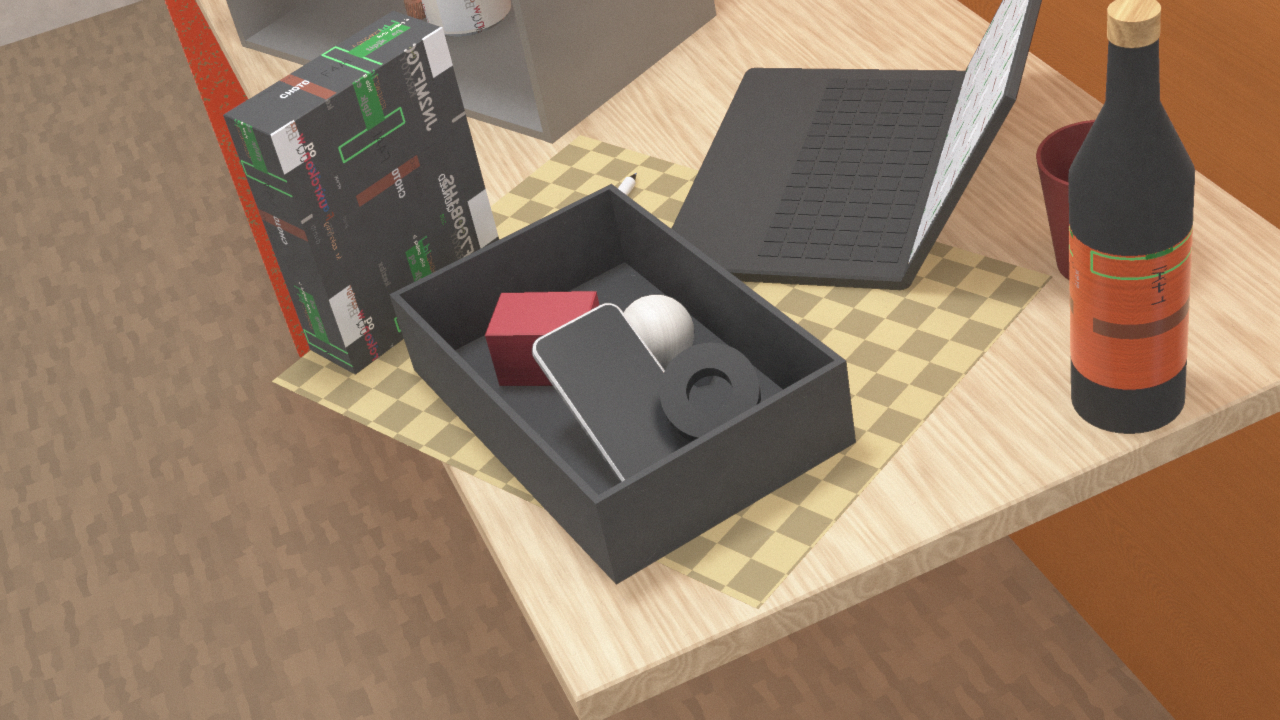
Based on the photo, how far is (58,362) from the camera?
10.062 feet

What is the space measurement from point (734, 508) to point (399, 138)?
388mm

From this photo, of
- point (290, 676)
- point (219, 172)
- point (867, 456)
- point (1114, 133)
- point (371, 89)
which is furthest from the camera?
point (219, 172)

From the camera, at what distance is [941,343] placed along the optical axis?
1.270m

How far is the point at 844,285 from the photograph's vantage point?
1.336 meters

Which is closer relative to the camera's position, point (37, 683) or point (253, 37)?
point (253, 37)

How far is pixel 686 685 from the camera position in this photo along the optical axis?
2270 millimetres

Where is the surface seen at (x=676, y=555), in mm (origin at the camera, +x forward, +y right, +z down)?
(1149, 24, 130)

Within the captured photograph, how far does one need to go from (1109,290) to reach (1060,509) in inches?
6.24

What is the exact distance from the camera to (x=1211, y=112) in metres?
1.548

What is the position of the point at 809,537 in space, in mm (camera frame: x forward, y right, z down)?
(1142, 112, 117)

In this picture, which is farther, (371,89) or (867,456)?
(371,89)

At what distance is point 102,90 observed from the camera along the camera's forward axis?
3.839m

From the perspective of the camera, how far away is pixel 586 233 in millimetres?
1371

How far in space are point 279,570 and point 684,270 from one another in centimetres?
142.9

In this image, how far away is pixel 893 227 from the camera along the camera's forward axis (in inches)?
53.80

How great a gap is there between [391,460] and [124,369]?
1.998 feet
